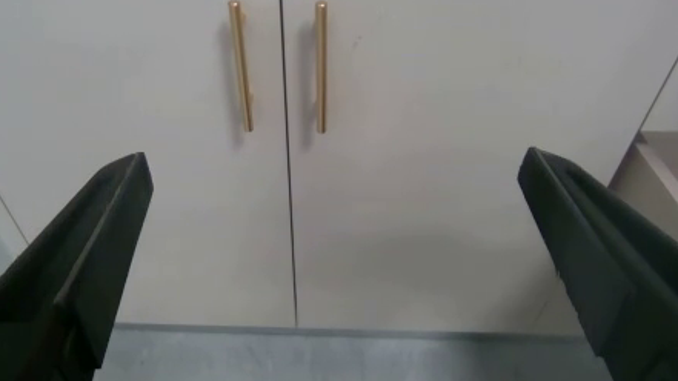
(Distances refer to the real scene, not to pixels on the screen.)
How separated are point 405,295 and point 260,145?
36.1 centimetres

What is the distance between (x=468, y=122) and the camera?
57.4 cm

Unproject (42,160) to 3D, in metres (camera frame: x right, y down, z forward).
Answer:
(-0.370, -0.037, 0.593)

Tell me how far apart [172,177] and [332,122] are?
0.216 metres

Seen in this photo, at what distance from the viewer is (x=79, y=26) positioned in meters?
0.479

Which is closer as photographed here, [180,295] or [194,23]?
[194,23]

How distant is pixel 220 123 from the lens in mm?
564

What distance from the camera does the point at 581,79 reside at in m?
0.542

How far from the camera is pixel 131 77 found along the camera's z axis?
520mm

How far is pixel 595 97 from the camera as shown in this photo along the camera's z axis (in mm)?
559

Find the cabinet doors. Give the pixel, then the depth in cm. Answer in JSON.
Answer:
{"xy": [280, 122], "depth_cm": 56.5}

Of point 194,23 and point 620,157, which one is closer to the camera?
point 194,23

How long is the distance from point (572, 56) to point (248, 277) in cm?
51.9

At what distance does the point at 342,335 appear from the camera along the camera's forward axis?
0.959 metres

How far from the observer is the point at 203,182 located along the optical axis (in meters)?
0.624

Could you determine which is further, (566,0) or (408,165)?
(408,165)

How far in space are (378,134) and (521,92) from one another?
158mm

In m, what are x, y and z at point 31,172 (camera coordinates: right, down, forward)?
(-0.392, -0.023, 0.605)
